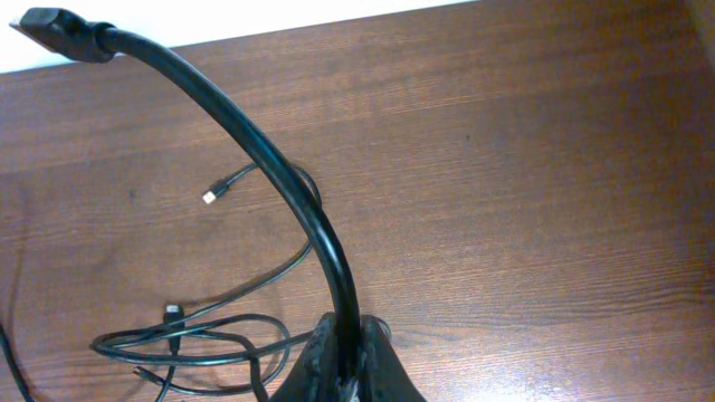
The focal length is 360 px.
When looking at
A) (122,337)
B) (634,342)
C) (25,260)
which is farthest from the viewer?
(25,260)

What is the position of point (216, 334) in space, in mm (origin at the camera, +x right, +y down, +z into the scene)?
(-155, 151, 405)

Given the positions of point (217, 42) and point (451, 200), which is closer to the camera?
point (451, 200)

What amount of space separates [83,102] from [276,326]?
0.397 meters

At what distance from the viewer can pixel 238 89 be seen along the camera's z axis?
47.6 cm

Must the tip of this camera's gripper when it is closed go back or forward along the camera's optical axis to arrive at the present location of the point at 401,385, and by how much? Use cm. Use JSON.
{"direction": "back", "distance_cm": 3.5}

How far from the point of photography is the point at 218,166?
452 millimetres

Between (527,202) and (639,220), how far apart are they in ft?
0.414

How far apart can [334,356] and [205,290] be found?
1.288 feet

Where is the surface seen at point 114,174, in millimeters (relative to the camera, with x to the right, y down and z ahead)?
(-304, -32, 456)

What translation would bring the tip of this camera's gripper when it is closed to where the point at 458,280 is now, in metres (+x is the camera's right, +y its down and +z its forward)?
(0.117, 0.056, 0.311)

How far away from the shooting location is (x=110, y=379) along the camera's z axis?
39.9cm

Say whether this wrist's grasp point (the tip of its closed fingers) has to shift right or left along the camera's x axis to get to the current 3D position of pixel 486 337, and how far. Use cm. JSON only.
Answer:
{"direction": "right", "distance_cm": 14.3}

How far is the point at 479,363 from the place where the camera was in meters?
0.385

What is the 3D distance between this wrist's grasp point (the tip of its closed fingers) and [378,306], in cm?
32.1

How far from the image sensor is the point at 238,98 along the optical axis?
47.3 centimetres

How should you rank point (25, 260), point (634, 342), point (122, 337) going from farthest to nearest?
point (25, 260) > point (122, 337) > point (634, 342)

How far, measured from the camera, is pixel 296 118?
462mm

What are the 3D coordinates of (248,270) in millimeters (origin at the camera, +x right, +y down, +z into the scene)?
(-122, 82, 420)

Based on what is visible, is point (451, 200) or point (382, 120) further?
point (382, 120)

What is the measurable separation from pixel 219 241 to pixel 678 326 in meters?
0.515

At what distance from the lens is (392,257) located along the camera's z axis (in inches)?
16.34

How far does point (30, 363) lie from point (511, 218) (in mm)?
572

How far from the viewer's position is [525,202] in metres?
0.422

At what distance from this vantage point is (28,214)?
0.449m

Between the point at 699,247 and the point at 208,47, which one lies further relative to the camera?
the point at 208,47

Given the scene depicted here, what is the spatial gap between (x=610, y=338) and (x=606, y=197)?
0.157 metres
